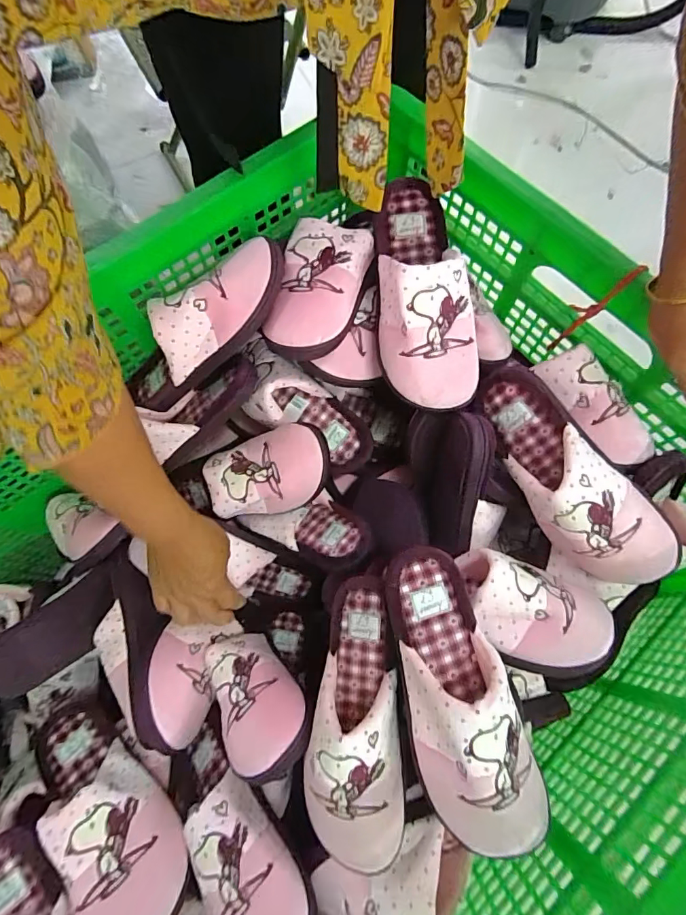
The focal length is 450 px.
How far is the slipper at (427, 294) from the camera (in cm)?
46.4
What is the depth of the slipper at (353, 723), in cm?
41.2
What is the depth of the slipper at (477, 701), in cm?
37.0
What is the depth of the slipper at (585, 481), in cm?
45.6
